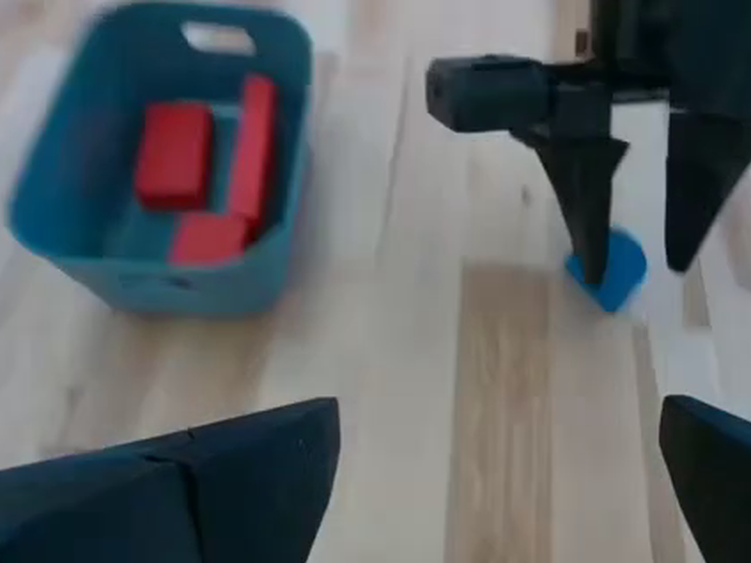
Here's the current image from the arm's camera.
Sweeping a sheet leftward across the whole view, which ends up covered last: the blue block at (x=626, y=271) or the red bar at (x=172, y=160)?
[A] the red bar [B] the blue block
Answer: [A]
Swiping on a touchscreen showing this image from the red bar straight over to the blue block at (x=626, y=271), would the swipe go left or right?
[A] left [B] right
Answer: [B]
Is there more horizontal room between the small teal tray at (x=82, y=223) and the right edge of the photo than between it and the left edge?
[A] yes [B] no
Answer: [A]
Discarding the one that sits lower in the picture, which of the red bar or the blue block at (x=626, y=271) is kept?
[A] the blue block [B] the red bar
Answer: [B]
